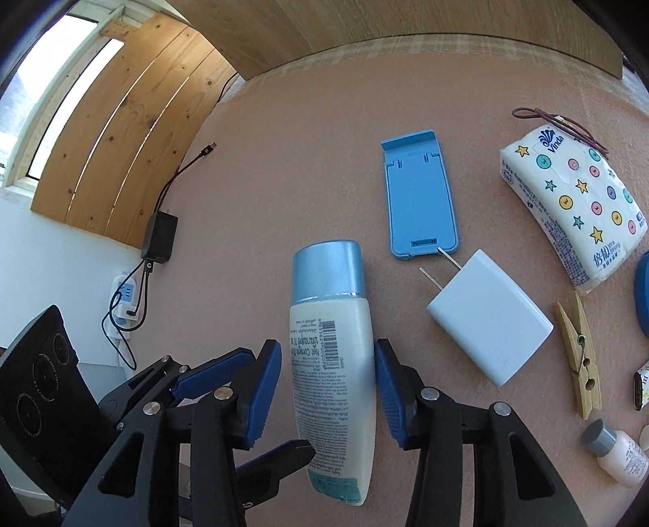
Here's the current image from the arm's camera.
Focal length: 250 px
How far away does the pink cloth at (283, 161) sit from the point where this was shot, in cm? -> 20.0cm.
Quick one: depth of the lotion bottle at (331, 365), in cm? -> 10.6cm.
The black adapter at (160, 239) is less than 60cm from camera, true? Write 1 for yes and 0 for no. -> 1
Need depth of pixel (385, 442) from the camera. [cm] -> 11.0cm.
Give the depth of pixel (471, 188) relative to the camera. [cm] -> 11.2cm.
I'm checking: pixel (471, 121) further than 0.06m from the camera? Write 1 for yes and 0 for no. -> 1
